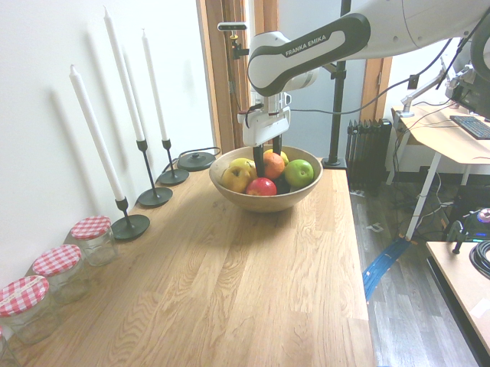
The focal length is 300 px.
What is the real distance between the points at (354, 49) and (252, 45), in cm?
27.9
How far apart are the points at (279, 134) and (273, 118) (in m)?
0.067
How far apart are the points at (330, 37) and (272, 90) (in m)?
0.146
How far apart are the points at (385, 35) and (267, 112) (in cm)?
32.6
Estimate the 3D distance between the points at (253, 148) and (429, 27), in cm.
43.8
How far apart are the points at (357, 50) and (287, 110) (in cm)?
34.4
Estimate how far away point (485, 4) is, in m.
0.415
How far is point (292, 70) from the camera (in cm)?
56.8
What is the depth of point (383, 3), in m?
0.478
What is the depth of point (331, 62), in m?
0.537
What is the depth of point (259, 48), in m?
0.606
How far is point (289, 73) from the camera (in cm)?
57.4
